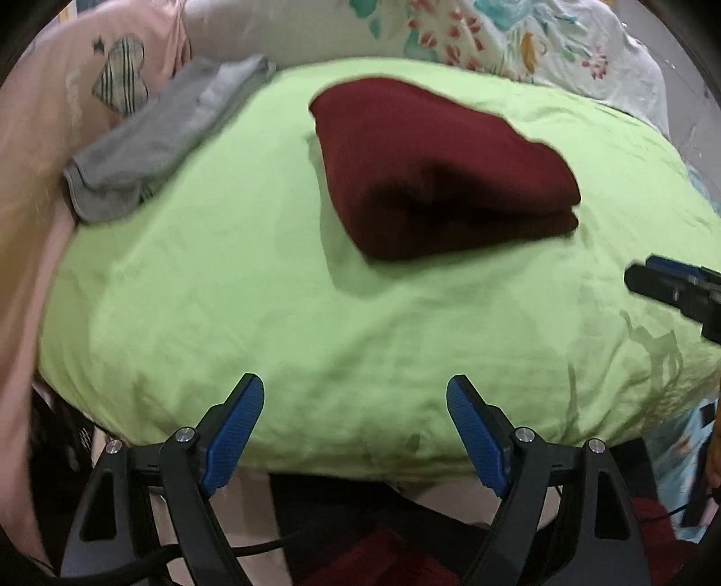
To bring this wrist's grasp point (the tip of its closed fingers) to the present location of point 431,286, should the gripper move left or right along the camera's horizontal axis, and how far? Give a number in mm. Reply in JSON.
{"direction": "right", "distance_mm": 51}

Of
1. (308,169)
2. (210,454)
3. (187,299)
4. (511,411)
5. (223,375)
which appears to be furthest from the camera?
(308,169)

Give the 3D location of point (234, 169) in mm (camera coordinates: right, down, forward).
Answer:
(-152, -165, 297)

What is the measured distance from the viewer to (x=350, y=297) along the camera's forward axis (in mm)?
182

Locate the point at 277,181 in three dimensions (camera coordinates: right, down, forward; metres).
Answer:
(-0.083, -0.126, 0.267)

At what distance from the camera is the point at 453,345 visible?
161mm

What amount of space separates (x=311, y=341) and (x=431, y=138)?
152 millimetres

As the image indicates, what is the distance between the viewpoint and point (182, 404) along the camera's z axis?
158mm

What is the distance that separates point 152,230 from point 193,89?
0.432m

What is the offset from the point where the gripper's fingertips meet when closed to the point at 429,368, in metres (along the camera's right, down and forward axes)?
(0.043, 0.004, 0.025)

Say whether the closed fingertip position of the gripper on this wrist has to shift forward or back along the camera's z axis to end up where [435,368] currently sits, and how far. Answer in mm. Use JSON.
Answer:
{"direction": "forward", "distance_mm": 25}

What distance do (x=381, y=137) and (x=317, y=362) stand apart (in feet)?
0.491

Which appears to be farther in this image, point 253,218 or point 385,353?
point 253,218

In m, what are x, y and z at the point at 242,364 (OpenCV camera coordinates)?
(-0.072, 0.040, 0.164)

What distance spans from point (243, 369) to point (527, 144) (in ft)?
1.008

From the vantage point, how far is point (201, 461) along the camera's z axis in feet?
0.198

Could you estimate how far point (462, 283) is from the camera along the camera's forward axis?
0.180 m

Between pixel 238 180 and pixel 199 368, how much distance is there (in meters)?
0.219

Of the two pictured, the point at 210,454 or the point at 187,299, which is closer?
the point at 210,454

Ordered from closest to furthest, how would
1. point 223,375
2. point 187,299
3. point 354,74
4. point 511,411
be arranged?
1. point 511,411
2. point 223,375
3. point 187,299
4. point 354,74

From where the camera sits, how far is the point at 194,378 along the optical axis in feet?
0.532

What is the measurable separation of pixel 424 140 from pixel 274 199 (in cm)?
15.6

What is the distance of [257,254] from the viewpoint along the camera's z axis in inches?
8.28

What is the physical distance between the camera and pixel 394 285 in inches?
7.22

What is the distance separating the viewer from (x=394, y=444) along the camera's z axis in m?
0.149

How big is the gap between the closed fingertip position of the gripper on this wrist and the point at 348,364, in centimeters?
2.9

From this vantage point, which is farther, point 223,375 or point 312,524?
point 312,524
